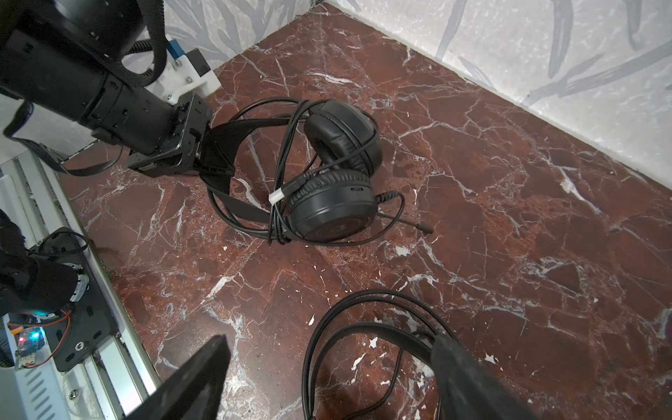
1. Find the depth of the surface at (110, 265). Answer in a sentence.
In camera coordinates, the surface at (110, 265) has a depth of 14.2 inches.
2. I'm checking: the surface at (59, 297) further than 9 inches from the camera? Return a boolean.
True
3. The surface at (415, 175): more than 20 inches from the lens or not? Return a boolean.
False
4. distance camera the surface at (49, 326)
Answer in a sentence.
The estimated depth of the surface at (49, 326) from the camera is 12.5 inches.
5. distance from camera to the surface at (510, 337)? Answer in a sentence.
Along the camera's viewing axis, the surface at (510, 337) is 11.8 inches out.
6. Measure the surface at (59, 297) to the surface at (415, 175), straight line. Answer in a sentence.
The vector from the surface at (59, 297) to the surface at (415, 175) has a length of 21.1 inches.
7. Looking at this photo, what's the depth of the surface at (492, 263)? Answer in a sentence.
The picture puts the surface at (492, 263) at a depth of 13.3 inches.
